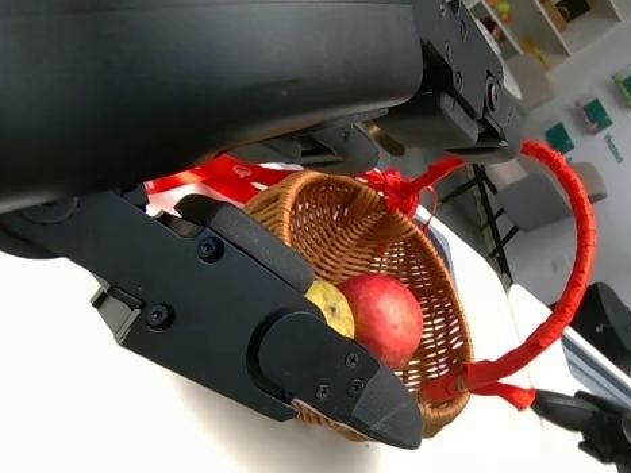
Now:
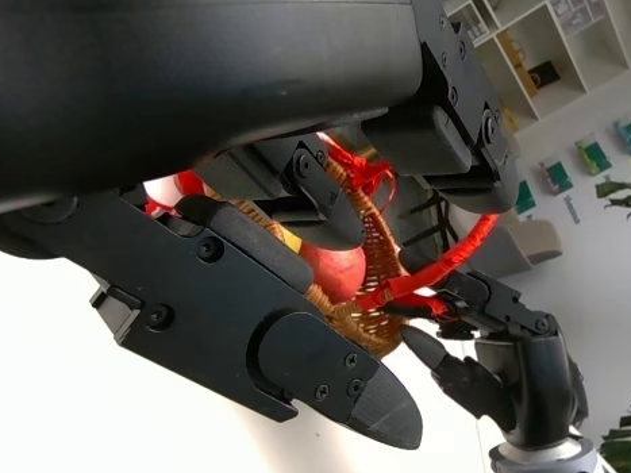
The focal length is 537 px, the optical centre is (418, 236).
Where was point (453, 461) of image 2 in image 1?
[513, 443]
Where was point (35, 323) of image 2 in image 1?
[32, 376]
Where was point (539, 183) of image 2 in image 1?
[576, 123]
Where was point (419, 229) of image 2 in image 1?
[456, 184]
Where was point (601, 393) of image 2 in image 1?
out of view
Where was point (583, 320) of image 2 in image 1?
out of view
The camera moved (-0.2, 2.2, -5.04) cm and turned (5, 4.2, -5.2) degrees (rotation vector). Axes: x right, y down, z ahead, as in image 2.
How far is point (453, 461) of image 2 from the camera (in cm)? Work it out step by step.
Match in image 1: (513, 443)
Lens distortion: small
Without the rotation = (513, 443) rotated by (-5, -4.2, 5.2) degrees = (454, 503)
Parallax in y = 503 − 461 = 42 px
Pixels from centre = 503 − 236 = 267 px
Depth = (focal length × move down − pixels from centre × move ahead) / parallax = (537 × 2.2 − 267 × (-5.04)) / 42 = (1181.4 − (-1345.68)) / 42 = 2527.08 / 42 = 60.2 cm
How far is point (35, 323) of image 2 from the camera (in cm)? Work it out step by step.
Match in image 1: (32, 376)
Lens distortion: small
Without the rotation = (32, 376) rotated by (-5, -4.2, 5.2) degrees = (-57, 396)
Parallax in x = -57 − 35 = -92 px
Pixels from centre = -57 − 418 = -475 px
Depth = (focal length × move right − pixels from centre × move ahead) / parallax = (537 × (-0.2) − (-475) × (-5.04)) / (-92) = (-107.4 − 2394) / (-92) = -2501.4 / (-92) = 27.2 cm
